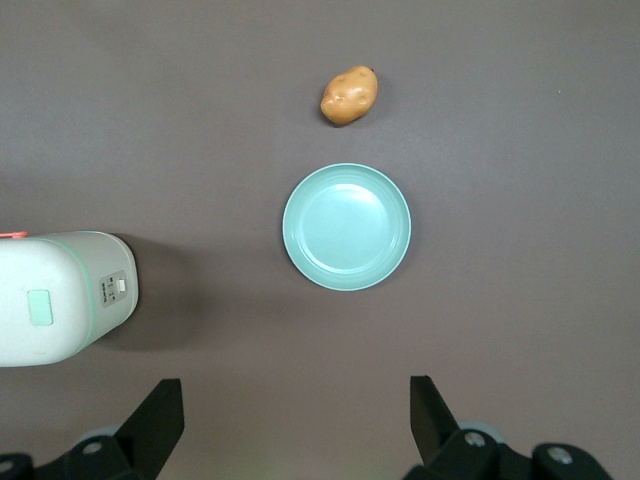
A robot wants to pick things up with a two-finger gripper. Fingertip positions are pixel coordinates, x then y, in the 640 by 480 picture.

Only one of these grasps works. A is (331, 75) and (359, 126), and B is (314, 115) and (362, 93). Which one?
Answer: A

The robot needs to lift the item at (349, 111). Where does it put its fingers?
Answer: [[335, 72], [363, 123]]

